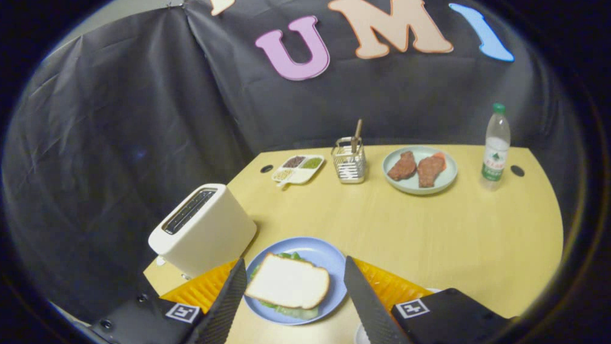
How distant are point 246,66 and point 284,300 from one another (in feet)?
3.018

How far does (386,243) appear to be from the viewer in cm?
32.9

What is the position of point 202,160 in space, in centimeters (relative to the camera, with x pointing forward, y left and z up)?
(83.2, 47.4, 7.0)

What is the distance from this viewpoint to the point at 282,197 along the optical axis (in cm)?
57.9

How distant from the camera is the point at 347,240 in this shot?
1.200 ft

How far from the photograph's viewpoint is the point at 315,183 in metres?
0.592

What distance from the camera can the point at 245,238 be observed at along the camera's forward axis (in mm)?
428

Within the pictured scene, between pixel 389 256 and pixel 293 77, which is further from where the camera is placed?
pixel 293 77

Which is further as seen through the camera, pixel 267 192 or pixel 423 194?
pixel 267 192

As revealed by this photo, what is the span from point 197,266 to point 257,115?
30.70 inches

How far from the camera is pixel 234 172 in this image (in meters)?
0.967

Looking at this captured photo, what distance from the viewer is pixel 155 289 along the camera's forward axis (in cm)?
33.4

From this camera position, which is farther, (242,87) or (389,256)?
(242,87)

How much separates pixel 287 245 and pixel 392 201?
0.260 metres

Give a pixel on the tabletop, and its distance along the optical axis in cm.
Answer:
(449, 232), 28.9 cm

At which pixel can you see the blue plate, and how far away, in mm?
(323,254), 337 mm

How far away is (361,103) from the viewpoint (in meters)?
0.653

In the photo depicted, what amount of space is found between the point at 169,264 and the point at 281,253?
1.256ft

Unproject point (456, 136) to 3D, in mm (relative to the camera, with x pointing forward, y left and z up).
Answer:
(537, -530, 155)
